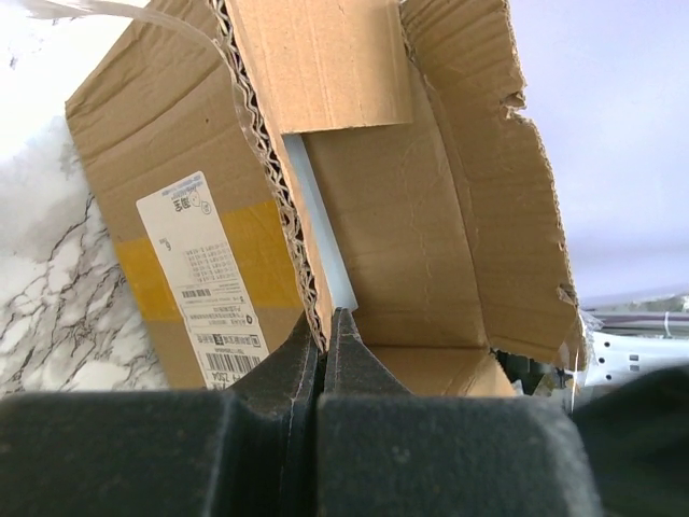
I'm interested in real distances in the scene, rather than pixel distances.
Q: The spot at pixel (x=411, y=425) to the spot at pixel (x=139, y=152), how far?
A: 8.8 in
Q: What's the z-distance of the spot at pixel (x=601, y=142) from the camera?
A: 24.2 in
Q: Is the distance from the camera to the spot at pixel (x=408, y=123) smaller than the distance from the camera to the spot at pixel (x=567, y=31)? Write 1 for yes and 0 for no.
A: 1
Q: Range to the spot at pixel (x=411, y=425)?
A: 1.3 in
Q: dist the spot at pixel (x=601, y=142) to the spot at pixel (x=496, y=196)?
A: 17.9 in
Q: Judging from the image, how far is the spot at pixel (x=366, y=413) from the spot at pixel (x=408, y=123)?
A: 11.1 in
Q: Which has more distance from the camera: the spot at pixel (x=496, y=196) or the spot at pixel (x=366, y=413)?
A: the spot at pixel (x=496, y=196)
